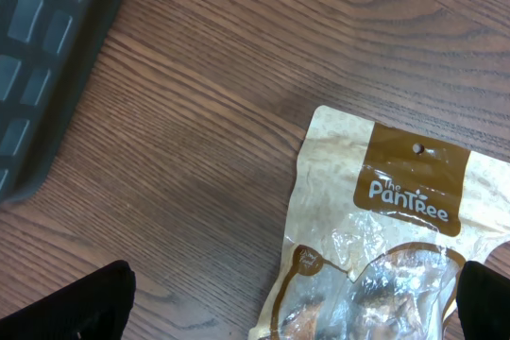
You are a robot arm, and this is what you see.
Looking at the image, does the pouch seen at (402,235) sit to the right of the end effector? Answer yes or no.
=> yes
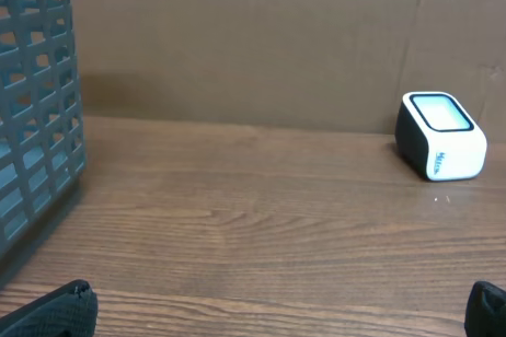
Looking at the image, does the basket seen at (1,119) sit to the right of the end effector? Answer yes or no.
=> no
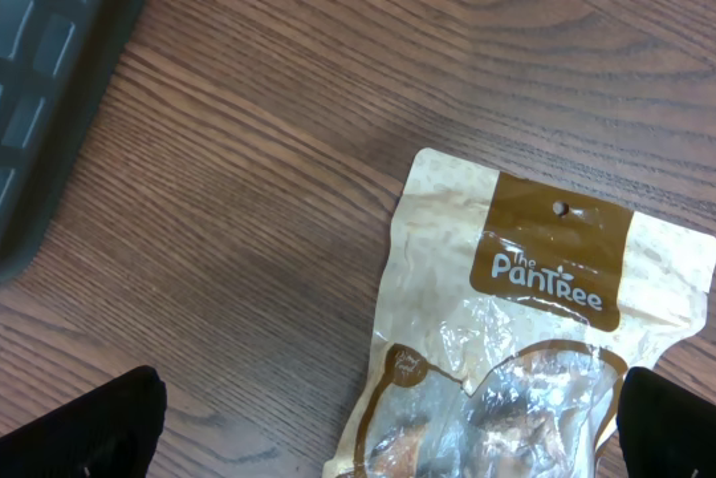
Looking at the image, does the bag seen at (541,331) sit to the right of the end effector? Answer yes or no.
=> yes
